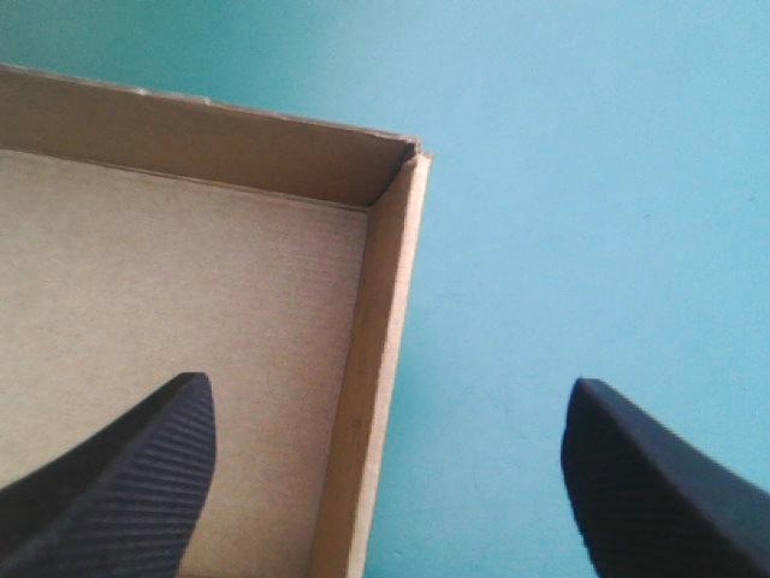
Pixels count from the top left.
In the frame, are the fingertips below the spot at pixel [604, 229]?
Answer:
Yes.
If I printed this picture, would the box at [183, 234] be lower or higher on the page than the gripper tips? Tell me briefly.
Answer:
In the picture, the box at [183, 234] appears higher than the gripper tips.
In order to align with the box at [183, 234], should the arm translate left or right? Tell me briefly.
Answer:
Left!
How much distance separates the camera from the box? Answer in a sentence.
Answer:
It's about 25.3 cm away.
